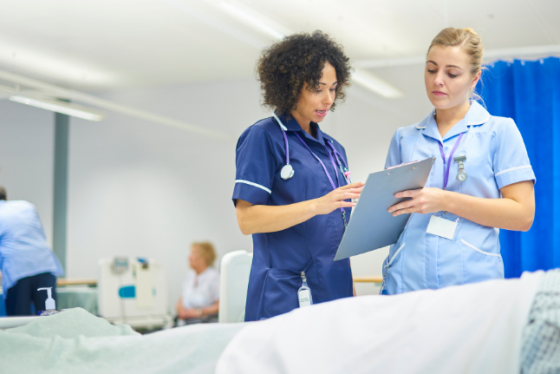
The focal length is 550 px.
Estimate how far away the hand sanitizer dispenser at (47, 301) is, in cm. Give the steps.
Opposite edges: (47, 287), (47, 315)
Physical size: about 11.8 cm
Apparent size = 315 - 287 = 28 px
Distance from the camera = focal length * physical size / apparent size = 550 * 11.8 / 28 = 231.8 cm
